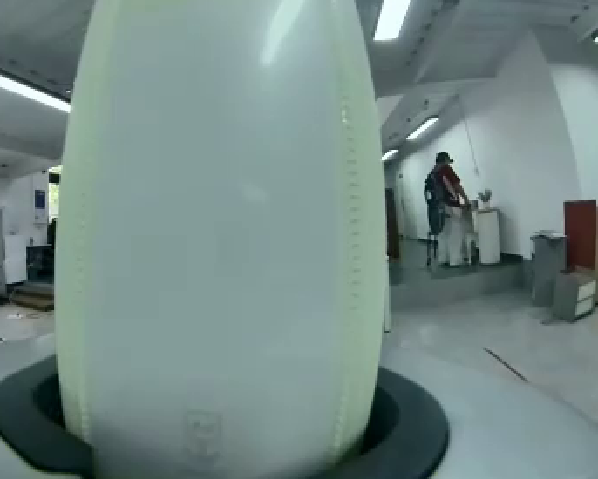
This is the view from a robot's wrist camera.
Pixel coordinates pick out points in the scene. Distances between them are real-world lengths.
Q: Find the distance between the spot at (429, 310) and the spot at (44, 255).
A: approx 747.6 cm
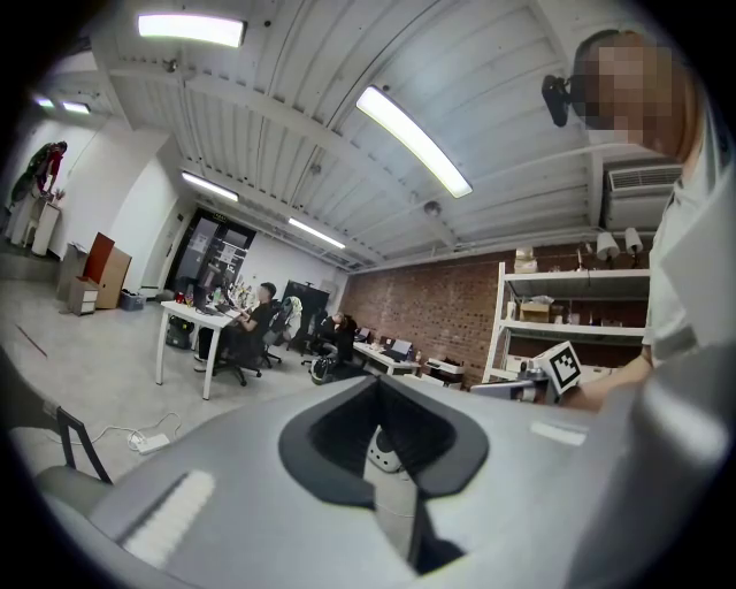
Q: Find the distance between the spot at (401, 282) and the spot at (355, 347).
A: approx 157.3 cm
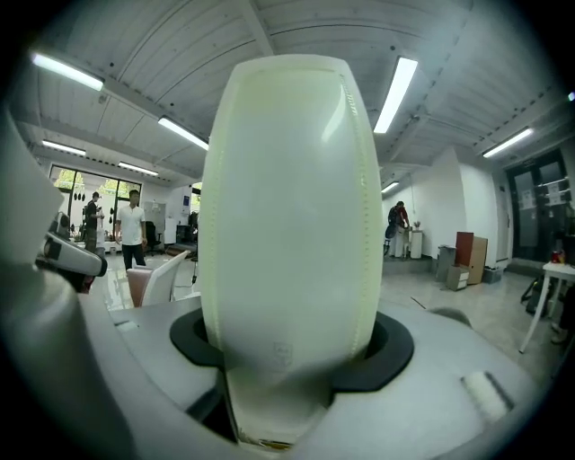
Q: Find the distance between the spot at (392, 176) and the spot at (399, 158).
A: approx 149.1 cm
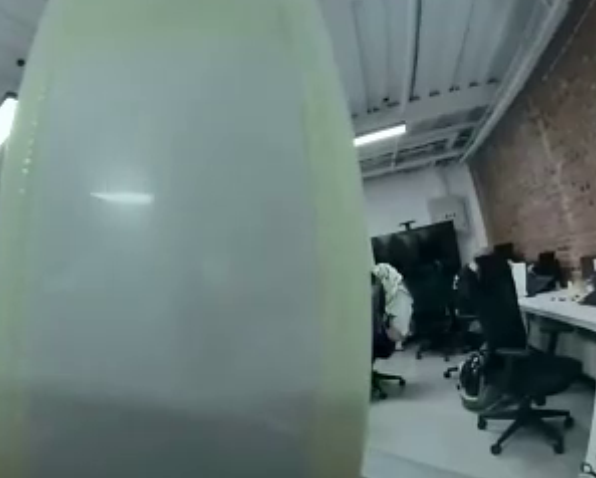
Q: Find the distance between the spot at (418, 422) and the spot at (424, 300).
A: approx 252.5 cm
